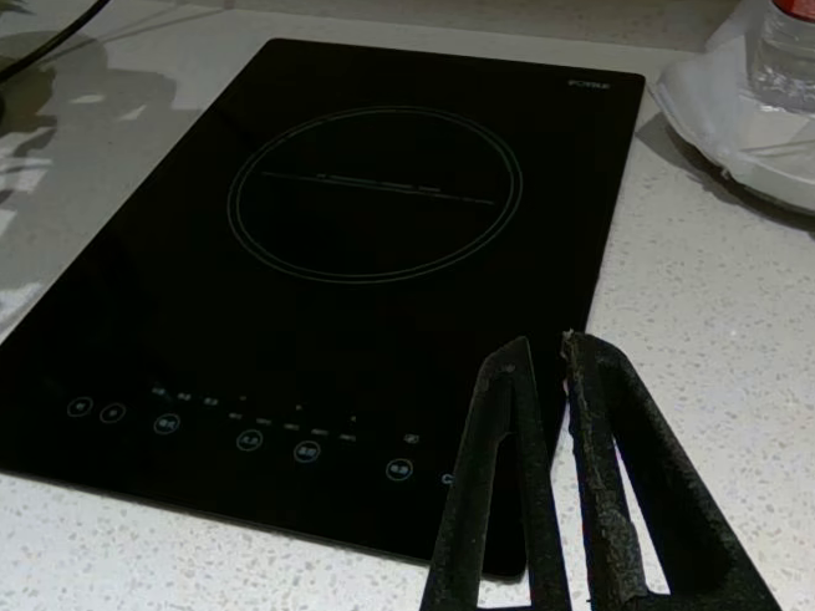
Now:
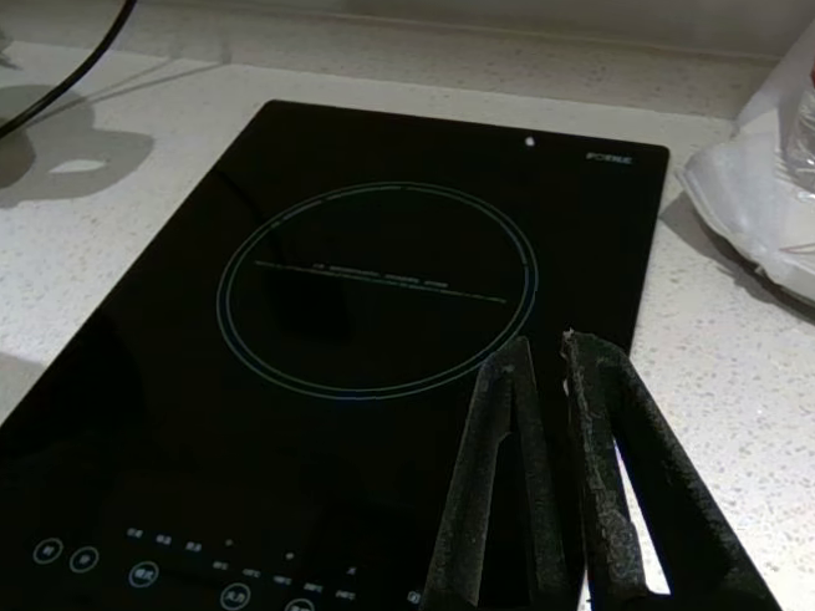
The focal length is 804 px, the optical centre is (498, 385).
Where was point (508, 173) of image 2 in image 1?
[495, 98]
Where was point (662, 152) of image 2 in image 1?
[638, 79]
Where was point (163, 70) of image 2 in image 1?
[171, 13]
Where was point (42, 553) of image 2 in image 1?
[75, 408]
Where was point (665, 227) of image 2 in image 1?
[640, 142]
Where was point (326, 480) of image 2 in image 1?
[330, 348]
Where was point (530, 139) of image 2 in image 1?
[516, 70]
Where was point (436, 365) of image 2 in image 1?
[429, 255]
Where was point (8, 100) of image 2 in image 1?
[21, 43]
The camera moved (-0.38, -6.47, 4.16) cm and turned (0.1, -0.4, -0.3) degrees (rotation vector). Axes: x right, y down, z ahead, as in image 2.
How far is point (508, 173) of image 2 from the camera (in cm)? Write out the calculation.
Match in image 1: (495, 98)
Lens distortion: small
Corrected for the turn = (495, 98) rotated by (-0.1, 0.4, 0.3) degrees = (502, 100)
Disparity in y = 100 - 173 = -73 px
Pixels from centre = 100 - 385 = -285 px
Depth = (focal length · move down - pixels from centre · move ahead) / disparity = (804 · (-6.47) - (-285) · 4.16) / (-73) = (-5201.88 - (-1185.6)) / (-73) = -4016.28 / (-73) = 55.0 cm
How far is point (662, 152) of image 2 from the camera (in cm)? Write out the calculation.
Match in image 1: (638, 79)
Lens distortion: small
Corrected for the turn = (638, 79) rotated by (-0.1, 0.4, 0.3) degrees = (645, 81)
Disparity in y = 81 - 152 = -71 px
Pixels from centre = 81 - 385 = -304 px
Depth = (focal length · move down - pixels from centre · move ahead) / disparity = (804 · (-6.47) - (-304) · 4.16) / (-71) = (-5201.88 - (-1264.64)) / (-71) = -3937.24 / (-71) = 55.5 cm
